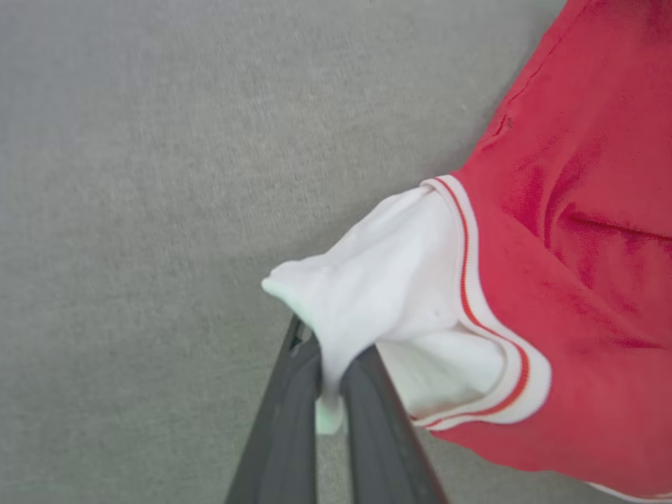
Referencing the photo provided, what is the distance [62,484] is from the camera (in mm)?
145

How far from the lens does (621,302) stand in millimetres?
185

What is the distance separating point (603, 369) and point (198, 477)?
193 millimetres

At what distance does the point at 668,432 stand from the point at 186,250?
0.252m

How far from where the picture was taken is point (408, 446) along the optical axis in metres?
0.056

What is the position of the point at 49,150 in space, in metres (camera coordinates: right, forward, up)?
(-0.173, 0.198, 0.062)

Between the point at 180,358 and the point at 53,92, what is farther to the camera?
the point at 53,92

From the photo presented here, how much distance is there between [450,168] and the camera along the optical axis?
21.0 centimetres

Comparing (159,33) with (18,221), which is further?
(159,33)

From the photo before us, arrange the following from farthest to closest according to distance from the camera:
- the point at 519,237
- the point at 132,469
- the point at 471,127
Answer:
the point at 471,127 → the point at 519,237 → the point at 132,469

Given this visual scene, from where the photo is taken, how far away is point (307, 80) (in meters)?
0.228

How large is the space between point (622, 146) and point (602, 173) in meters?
0.031

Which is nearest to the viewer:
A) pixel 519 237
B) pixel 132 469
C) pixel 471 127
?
pixel 132 469

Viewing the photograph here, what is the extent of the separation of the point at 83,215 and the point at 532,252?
242 mm

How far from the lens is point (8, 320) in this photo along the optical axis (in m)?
0.163

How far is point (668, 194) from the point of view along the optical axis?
0.208m

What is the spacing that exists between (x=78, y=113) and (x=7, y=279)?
4.32 inches

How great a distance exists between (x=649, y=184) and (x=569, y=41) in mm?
119

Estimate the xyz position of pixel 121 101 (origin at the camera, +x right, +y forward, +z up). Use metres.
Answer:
(-0.138, 0.213, 0.097)

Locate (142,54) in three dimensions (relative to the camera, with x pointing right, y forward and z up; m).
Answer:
(-0.136, 0.231, 0.139)

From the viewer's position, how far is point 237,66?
23.0 cm

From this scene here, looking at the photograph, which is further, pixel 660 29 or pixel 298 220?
pixel 660 29

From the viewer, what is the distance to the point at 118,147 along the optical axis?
20.0 cm
